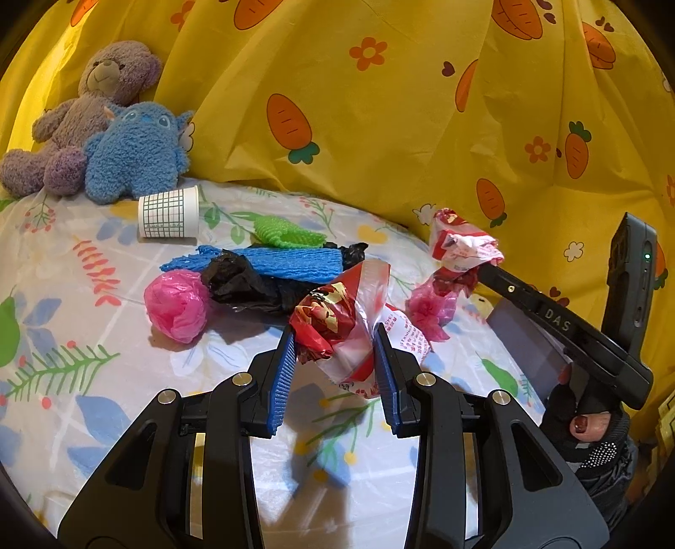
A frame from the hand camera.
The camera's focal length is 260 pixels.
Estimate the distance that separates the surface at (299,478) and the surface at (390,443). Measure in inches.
Estimated: 3.3 in.
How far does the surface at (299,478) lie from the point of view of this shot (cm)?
It's about 12.8 cm away.
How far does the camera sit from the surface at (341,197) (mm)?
Close to 544 mm.
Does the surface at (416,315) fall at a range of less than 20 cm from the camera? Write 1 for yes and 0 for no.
0
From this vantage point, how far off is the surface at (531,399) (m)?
Maybe 0.274 m.
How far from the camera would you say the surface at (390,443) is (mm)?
174 mm or so.
